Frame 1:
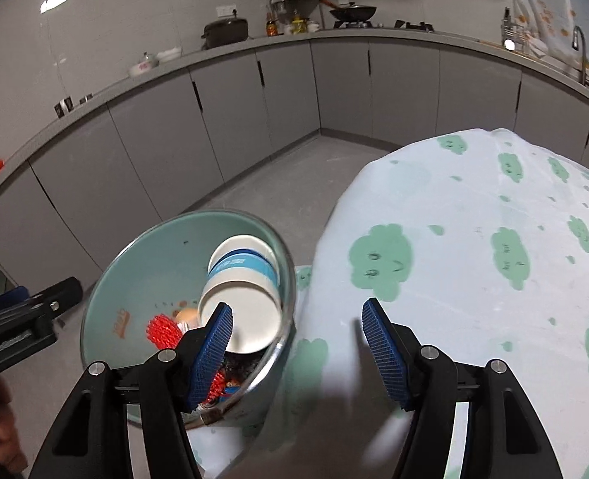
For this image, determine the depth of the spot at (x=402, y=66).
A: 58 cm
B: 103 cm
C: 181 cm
B
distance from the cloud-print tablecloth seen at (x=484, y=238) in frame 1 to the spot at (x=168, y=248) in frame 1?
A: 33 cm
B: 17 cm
A
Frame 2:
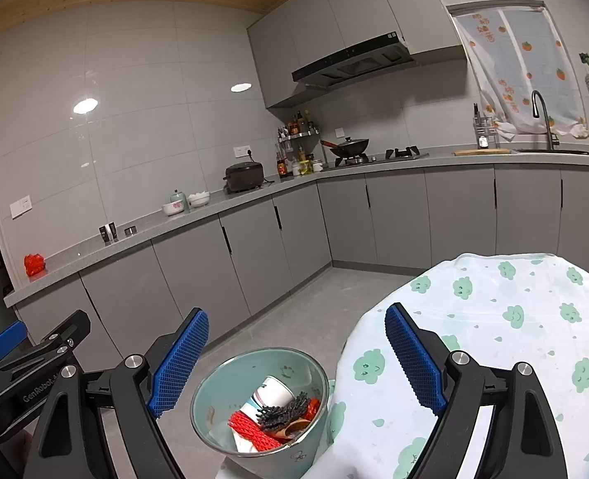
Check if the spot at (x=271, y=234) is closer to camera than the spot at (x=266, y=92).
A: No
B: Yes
B
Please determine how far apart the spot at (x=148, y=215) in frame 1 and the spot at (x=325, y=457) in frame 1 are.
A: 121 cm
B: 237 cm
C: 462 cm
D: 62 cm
A
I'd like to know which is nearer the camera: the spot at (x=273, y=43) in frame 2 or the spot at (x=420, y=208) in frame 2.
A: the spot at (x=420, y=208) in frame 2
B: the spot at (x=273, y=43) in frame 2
A
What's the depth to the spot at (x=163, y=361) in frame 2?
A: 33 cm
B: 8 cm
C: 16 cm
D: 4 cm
B
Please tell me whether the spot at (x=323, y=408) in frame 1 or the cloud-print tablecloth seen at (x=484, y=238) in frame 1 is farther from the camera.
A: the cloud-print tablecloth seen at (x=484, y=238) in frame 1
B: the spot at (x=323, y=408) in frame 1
A
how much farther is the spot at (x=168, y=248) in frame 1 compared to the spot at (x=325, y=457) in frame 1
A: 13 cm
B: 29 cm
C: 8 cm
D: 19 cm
D
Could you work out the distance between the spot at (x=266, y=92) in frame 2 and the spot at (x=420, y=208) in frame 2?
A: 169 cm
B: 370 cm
A
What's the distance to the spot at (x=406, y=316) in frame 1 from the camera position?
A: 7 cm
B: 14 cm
B
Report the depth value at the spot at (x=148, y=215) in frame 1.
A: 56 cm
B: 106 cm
B
